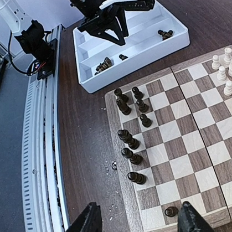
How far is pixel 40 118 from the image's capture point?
478 millimetres

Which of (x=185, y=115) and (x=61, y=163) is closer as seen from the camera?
(x=185, y=115)

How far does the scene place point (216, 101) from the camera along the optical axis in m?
0.274

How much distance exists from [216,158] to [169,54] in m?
0.256

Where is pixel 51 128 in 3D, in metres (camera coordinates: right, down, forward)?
(-0.159, 0.031, 0.445)

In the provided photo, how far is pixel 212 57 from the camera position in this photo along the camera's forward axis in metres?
0.315

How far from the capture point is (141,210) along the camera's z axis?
0.823 ft

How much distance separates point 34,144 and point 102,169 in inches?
8.37

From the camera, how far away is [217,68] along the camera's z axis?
297 mm

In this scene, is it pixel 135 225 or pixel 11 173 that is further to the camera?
pixel 11 173

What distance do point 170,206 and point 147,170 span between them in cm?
6.6

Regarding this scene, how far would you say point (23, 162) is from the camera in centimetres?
43.2

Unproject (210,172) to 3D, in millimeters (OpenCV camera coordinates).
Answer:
(130, 81, 233)

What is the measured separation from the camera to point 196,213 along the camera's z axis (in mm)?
73

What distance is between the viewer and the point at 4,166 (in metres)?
0.459

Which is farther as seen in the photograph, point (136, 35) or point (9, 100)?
point (9, 100)
